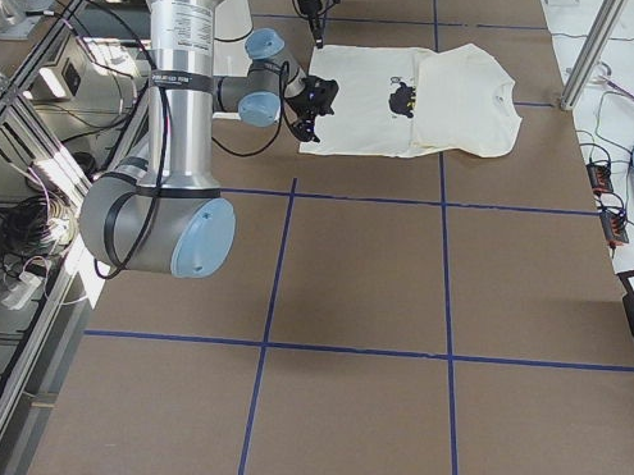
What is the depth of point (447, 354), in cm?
100.8
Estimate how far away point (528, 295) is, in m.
1.089
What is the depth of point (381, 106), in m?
1.445
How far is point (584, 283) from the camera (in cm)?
110.9
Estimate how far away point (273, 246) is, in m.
1.163
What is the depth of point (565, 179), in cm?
128.3
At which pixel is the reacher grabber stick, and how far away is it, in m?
(601, 78), 1.664 m
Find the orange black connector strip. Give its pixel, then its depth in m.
(612, 217), 1.288 m
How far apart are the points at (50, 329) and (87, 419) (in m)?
1.096
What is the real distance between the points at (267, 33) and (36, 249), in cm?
159.5
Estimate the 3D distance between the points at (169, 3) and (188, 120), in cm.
15.3
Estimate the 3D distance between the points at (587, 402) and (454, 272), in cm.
37.6
